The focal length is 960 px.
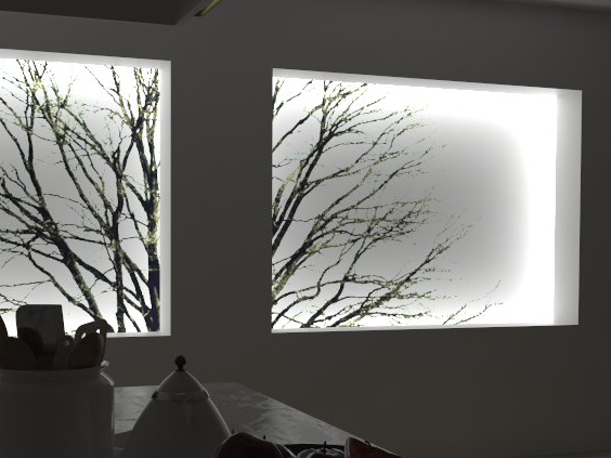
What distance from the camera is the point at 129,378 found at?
432 centimetres

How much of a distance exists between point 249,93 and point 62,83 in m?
0.91

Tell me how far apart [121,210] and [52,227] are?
35 centimetres

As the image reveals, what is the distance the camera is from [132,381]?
4323 millimetres

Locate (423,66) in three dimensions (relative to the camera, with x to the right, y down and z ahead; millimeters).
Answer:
(588, -812, 4886)

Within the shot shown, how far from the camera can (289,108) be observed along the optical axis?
5063mm

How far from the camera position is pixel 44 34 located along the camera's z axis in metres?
4.22

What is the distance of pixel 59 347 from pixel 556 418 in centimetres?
434

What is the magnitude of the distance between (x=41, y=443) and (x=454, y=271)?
4.34m

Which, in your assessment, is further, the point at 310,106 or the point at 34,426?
the point at 310,106

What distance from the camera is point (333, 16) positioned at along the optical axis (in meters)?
4.71

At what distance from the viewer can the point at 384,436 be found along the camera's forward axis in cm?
477

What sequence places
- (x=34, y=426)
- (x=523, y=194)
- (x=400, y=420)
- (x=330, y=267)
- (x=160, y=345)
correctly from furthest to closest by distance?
(x=523, y=194), (x=330, y=267), (x=400, y=420), (x=160, y=345), (x=34, y=426)

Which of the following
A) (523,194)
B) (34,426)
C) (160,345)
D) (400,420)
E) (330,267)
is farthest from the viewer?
(523,194)

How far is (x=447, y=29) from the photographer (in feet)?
16.2

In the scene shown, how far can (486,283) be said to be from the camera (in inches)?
215

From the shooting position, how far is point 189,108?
14.6 feet

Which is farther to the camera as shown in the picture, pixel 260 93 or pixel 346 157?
pixel 346 157

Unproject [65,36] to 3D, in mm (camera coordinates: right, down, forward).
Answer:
(-1054, -845, 4247)

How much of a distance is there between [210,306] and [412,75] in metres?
1.55

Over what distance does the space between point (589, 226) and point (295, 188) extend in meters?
1.61

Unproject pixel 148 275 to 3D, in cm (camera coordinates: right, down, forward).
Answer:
(-78, 23, 477)
